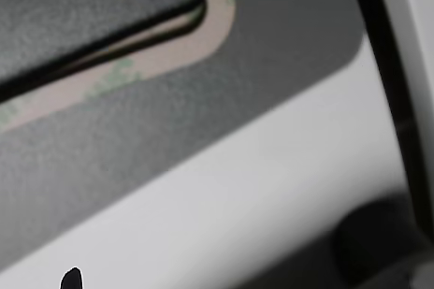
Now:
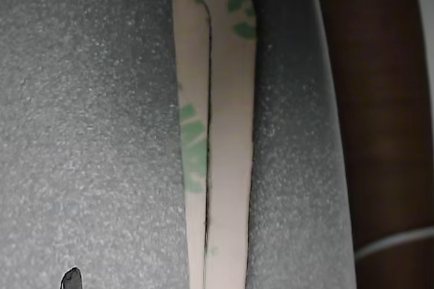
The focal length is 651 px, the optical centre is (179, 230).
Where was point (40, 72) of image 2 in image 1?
out of view
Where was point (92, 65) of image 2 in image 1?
out of view
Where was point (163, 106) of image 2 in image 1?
out of view
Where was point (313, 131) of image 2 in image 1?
out of view
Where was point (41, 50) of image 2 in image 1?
out of view
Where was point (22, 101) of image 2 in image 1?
out of view
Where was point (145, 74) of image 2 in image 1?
out of view
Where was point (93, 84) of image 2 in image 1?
out of view
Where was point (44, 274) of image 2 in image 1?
out of view
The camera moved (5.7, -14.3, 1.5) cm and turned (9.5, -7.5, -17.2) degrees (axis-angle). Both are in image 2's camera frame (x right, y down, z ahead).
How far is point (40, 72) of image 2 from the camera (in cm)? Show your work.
Same point in image 1: out of view, so can't triangulate
Estimated depth ≈ 15.8 cm
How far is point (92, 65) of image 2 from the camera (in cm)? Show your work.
Same point in image 1: out of view, so can't triangulate
Estimated depth ≈ 15.7 cm
